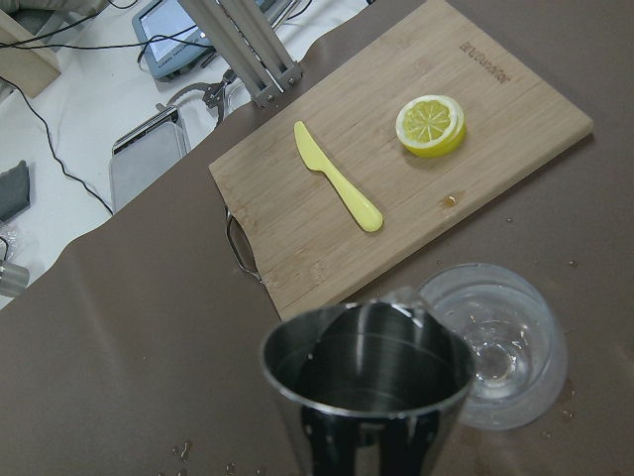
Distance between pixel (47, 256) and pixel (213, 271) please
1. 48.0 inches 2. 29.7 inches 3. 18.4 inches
3
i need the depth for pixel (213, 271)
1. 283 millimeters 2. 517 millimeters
2
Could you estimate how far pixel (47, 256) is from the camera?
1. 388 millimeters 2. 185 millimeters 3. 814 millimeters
3
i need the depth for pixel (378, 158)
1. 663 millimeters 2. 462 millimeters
2
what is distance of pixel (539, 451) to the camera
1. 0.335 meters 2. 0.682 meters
1
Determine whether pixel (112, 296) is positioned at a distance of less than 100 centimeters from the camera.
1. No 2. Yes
2
